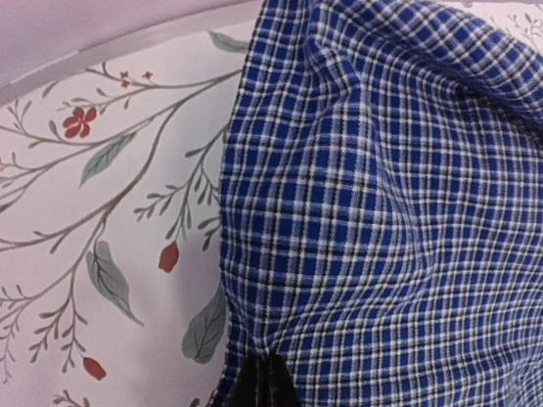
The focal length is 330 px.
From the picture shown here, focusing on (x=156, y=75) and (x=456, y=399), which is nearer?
(x=456, y=399)

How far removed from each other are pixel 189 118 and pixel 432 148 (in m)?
0.09

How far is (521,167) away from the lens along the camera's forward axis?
0.11 metres

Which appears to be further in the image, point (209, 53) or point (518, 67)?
point (209, 53)

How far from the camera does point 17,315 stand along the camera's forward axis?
100mm

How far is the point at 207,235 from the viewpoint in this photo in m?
0.12

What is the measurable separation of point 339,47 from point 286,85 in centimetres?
2.1

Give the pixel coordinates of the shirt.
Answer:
(393, 223)

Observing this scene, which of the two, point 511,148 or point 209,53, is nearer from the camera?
point 511,148

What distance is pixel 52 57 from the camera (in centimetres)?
13.8

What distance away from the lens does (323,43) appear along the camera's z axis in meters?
0.10

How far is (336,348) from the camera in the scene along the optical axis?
0.09m

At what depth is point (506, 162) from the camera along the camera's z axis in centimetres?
11.0

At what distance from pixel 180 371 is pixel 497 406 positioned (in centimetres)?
12.1

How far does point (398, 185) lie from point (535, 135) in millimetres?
75

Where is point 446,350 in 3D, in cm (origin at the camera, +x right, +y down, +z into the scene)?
(6.1, 5.1, 9.8)

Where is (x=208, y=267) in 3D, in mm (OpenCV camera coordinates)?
(-22, 23, 115)

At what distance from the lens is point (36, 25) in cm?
12.0

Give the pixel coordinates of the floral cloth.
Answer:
(69,213)
